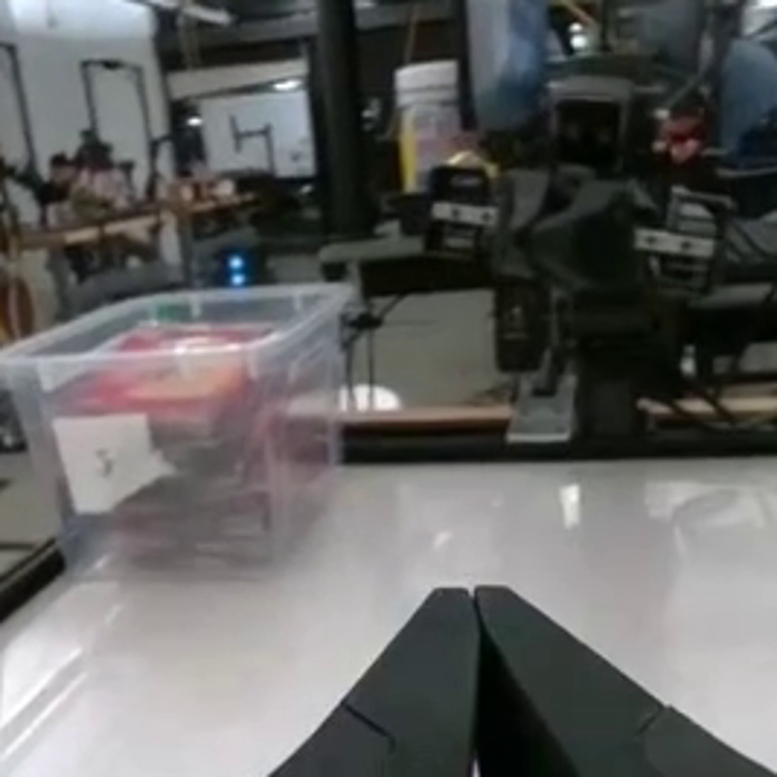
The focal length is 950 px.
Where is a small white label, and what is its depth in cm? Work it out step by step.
Location: (117, 464)
Endpoints: (104, 416), (125, 498)
Size in the image = sqrt((125 - 104)^2 + (498 - 416)^2) = 85 px
Real size: about 5.3 cm
Distance from the camera = focal length * real size / size in the image = 950 * 5.3 / 85 = 59.2 cm
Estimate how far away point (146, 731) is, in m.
0.438
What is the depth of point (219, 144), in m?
4.710
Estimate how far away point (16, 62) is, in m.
4.762
